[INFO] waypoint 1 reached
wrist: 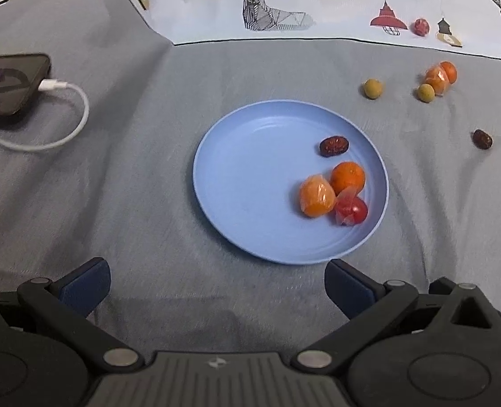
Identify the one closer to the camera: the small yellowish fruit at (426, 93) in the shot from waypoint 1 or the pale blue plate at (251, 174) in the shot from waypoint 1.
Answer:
The pale blue plate.
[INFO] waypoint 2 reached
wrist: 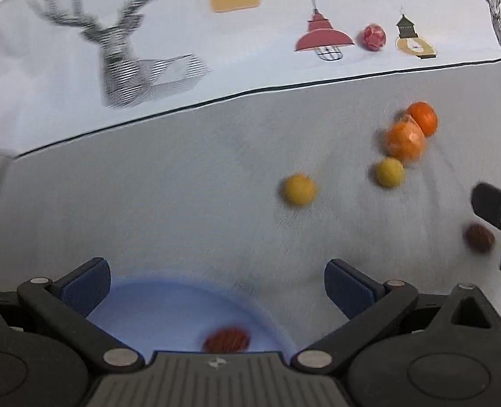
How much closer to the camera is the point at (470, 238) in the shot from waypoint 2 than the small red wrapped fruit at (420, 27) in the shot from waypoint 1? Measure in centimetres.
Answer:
24.4 cm.
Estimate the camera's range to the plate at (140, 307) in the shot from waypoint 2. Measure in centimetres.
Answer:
22.5 cm.
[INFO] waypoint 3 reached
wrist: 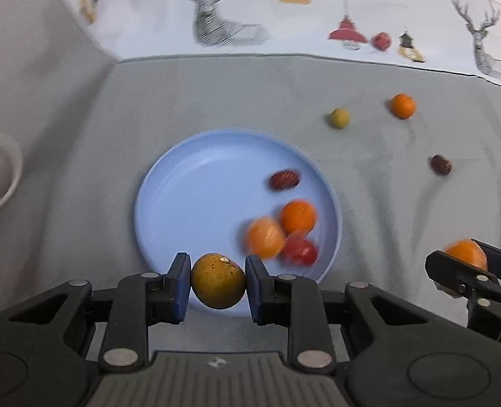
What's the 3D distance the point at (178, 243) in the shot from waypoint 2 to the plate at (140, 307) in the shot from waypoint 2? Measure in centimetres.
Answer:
6.4 cm.
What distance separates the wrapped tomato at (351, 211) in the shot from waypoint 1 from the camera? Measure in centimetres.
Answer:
30.3 cm.
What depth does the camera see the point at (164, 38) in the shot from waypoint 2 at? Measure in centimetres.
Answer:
34.9 cm.
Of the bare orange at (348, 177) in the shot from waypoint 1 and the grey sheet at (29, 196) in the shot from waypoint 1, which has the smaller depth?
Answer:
The grey sheet.
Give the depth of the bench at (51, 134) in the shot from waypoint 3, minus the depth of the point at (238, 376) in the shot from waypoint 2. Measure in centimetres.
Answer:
20.6 cm.
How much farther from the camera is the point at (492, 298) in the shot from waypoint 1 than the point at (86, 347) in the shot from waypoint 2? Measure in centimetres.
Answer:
20.5 cm.
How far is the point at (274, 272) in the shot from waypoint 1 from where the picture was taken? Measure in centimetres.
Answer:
28.9 cm.
